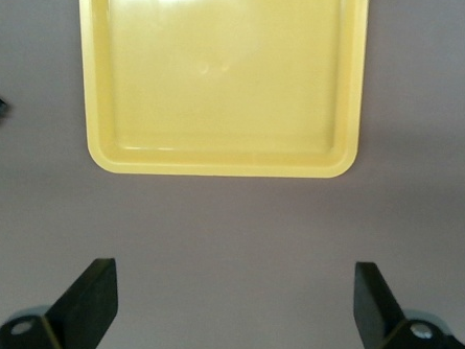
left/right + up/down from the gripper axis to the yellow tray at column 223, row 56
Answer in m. 0.039 metres to the left, then 0.100 metres up
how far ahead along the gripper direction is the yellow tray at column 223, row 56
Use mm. approx. 353 millimetres
